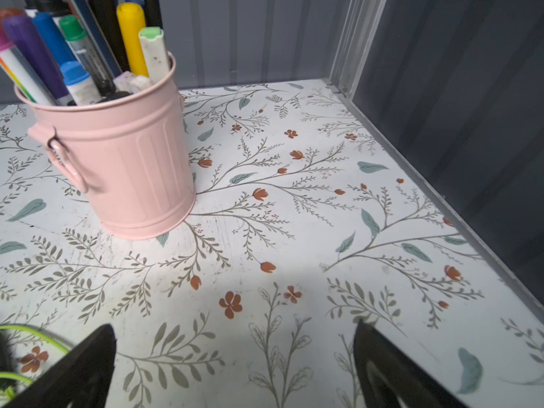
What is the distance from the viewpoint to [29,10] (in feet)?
0.348

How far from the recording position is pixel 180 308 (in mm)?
162

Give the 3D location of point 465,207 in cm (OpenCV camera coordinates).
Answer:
(20.2, 0.4, 28.9)

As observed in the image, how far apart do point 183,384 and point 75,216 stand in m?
0.162

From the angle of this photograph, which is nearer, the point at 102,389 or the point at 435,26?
the point at 102,389

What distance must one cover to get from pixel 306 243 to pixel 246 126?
17.0 centimetres

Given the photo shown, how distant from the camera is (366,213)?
0.241 metres

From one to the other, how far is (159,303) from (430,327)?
0.613 feet

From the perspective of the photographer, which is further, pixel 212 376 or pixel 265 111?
pixel 265 111

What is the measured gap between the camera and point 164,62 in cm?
12.5

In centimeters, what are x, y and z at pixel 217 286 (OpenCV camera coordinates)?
(-4.2, 5.7, 17.6)

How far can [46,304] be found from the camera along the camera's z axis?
0.148m

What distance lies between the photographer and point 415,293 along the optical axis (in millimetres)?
197

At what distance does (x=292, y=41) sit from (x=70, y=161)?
1.269 ft

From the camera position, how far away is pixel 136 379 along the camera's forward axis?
134 millimetres

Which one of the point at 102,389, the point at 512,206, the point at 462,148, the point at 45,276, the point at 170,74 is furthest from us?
the point at 462,148

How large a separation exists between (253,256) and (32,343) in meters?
0.154

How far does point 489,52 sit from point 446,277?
0.210m

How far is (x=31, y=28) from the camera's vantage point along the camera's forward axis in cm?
9.8

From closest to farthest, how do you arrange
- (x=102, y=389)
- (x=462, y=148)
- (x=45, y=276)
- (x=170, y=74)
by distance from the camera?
(x=102, y=389)
(x=170, y=74)
(x=45, y=276)
(x=462, y=148)

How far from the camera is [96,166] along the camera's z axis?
12.7cm

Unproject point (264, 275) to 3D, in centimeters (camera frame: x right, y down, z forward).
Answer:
(-0.7, 5.1, 18.7)

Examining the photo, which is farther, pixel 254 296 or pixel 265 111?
pixel 265 111
